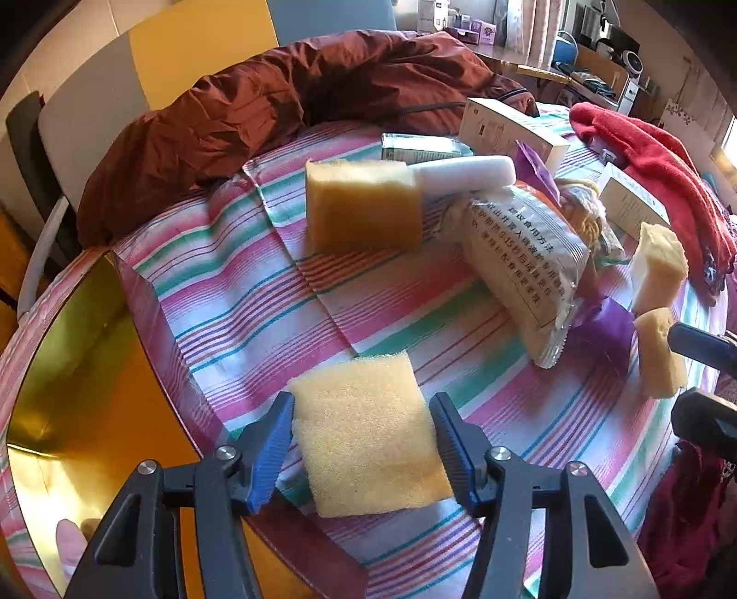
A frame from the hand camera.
Does point [579, 361] or point [489, 108] sit farther from the camera?
point [489, 108]

How far is point [338, 213] located from point [303, 446], in centimetres?
12.8 cm

closest to cam between point [594, 367] and point [303, 446]?
point [303, 446]

